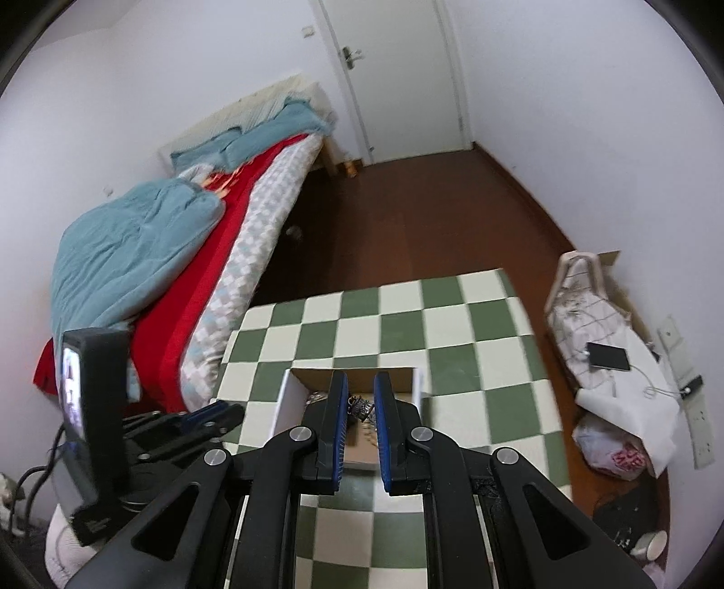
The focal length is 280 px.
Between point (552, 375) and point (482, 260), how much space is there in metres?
0.600

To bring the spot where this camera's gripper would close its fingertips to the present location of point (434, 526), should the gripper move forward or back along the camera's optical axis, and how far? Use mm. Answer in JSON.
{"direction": "back", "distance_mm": 85}

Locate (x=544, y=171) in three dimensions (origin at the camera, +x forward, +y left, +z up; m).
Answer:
(1.024, -0.900, 0.664)

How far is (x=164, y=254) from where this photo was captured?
69.6 cm

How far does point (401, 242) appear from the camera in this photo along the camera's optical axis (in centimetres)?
135.8

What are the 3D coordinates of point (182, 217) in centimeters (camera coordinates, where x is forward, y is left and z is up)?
(76.9, 60.1, 30.7)

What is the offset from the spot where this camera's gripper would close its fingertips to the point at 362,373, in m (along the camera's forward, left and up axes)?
(0.232, -0.002, -0.049)

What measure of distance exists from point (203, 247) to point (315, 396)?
2.188ft

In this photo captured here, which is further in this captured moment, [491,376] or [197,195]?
[197,195]

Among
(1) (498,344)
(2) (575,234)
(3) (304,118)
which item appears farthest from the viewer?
(3) (304,118)

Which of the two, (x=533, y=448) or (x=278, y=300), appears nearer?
(x=533, y=448)

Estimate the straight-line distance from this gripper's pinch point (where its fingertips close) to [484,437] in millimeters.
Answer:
283

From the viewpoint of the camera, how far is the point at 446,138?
1.944 meters

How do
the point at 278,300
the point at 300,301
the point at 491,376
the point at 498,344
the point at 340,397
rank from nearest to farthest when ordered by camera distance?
1. the point at 340,397
2. the point at 491,376
3. the point at 498,344
4. the point at 300,301
5. the point at 278,300

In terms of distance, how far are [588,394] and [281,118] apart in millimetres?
2255

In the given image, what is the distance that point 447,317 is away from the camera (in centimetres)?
45.8

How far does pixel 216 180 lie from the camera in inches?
60.38

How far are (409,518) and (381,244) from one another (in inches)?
49.53

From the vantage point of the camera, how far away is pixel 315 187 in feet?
6.915

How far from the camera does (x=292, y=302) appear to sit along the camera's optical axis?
1.904ft

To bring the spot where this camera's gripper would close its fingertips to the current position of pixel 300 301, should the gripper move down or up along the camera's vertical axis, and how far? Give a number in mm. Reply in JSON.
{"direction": "up", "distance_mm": 50}

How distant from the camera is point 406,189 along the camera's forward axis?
171.8 centimetres

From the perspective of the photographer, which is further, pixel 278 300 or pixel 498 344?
pixel 278 300

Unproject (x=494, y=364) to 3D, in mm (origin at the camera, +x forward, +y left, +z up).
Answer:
(379, -202, -84)

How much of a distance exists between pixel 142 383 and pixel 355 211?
59.08 inches

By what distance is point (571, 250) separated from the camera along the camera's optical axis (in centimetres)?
96.7

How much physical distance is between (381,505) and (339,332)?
299 mm
